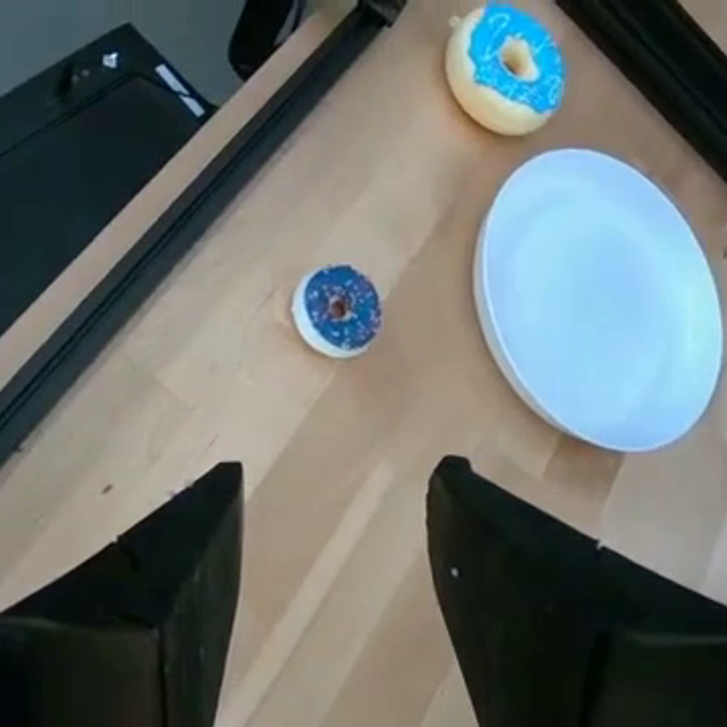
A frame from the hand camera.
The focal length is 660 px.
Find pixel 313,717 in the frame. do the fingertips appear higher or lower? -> The fingertips are higher in the frame.
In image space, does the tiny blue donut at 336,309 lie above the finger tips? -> Yep.
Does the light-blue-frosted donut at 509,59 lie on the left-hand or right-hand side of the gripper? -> From what I can see, right.
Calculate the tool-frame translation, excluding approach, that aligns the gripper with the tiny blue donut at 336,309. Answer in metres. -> The gripper should go 0.020 m right and 0.032 m down.
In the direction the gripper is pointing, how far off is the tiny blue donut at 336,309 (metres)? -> That'd be 0.239 m.
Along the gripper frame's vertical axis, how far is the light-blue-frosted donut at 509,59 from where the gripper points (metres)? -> Shift 0.101 m up.
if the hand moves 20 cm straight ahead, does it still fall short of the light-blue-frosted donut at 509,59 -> Yep.
